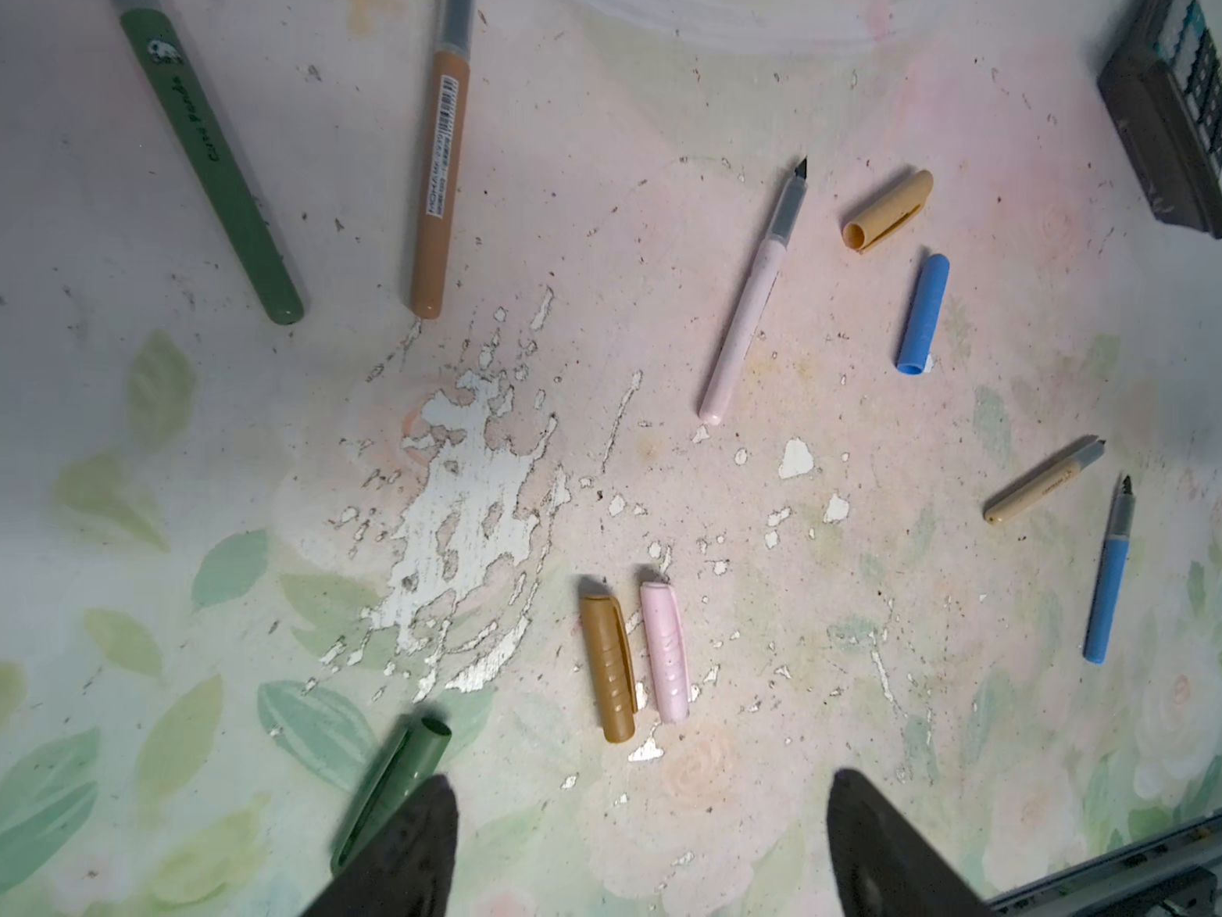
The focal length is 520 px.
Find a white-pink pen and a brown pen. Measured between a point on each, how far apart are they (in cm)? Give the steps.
White-pink pen: pixel (770, 254), depth: about 22.8 cm
Brown pen: pixel (604, 628), depth: about 20.8 cm
Offset in the image plane: about 16.3 cm
Depth offset = 22.8 - 20.8 = 2.0 cm
Total distance = sqrt(offset in the image plane^2 + depth offset^2) = sqrt(16.3^2 + 2.0^2) = 16.4 cm
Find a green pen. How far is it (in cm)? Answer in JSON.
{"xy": [151, 32], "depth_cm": 14.6}
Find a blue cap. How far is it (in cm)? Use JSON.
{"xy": [937, 266], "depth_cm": 27.2}
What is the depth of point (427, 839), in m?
0.079
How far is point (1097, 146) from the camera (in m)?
0.337
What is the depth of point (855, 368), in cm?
26.7
